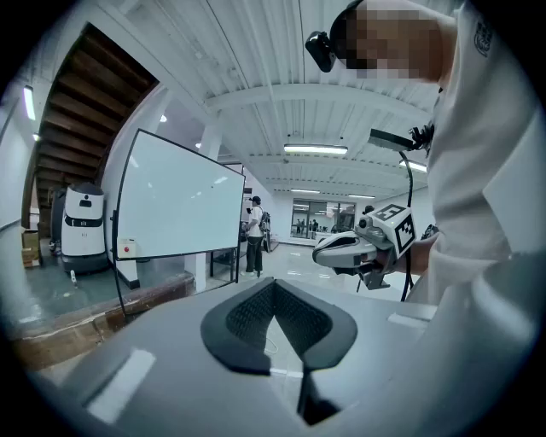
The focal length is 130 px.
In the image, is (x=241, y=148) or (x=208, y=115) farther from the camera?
(x=241, y=148)

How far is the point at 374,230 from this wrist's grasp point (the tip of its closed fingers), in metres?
0.19

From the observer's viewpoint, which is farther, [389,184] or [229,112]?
[389,184]

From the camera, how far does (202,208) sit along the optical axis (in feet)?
3.60

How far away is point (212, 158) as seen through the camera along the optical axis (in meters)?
1.78

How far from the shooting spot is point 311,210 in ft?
14.96

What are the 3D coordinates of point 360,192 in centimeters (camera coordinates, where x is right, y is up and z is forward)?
(325.7, 91.0, 423.7)

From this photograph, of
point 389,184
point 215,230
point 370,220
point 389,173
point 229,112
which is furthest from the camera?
point 389,184

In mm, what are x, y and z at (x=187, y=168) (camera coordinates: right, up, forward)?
(-718, 404, 925)

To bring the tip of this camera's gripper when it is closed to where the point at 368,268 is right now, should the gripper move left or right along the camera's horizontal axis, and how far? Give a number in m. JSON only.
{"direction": "right", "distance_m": 0.173}

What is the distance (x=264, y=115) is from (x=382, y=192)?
4878 millimetres

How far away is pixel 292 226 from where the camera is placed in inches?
182.69

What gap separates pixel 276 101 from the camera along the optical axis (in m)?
1.54

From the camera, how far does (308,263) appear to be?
141.79 inches

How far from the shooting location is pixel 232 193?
4.625ft

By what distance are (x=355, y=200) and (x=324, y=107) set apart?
12.491ft

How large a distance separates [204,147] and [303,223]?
12.551ft

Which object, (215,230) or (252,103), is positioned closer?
(215,230)

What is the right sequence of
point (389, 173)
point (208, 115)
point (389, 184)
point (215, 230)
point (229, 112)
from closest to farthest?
1. point (215, 230)
2. point (208, 115)
3. point (229, 112)
4. point (389, 173)
5. point (389, 184)

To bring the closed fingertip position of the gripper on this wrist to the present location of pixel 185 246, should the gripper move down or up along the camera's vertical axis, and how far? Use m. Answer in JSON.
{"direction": "down", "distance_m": 0.197}

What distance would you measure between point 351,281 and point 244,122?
3814mm

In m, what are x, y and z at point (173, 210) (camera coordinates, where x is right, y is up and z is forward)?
(-0.777, 0.050, 0.861)

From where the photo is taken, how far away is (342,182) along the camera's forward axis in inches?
169.70

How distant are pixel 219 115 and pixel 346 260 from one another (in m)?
2.60

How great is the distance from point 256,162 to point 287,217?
222.8cm

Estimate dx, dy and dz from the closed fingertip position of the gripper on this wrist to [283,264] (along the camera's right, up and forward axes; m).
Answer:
(0.284, -1.266, 3.338)

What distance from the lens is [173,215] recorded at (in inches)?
34.08
